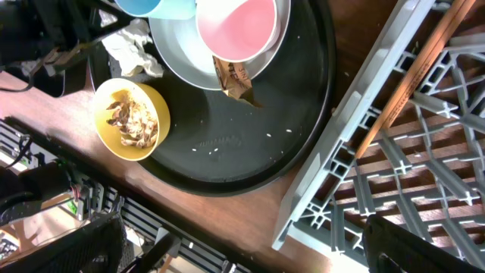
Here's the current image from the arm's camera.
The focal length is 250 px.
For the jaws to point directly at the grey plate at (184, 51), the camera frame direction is up.
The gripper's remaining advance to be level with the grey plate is 11 inches.
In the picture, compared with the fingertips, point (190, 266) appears lower.
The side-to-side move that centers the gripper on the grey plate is 3 inches to the left.
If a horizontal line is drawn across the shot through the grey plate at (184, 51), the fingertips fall below it.
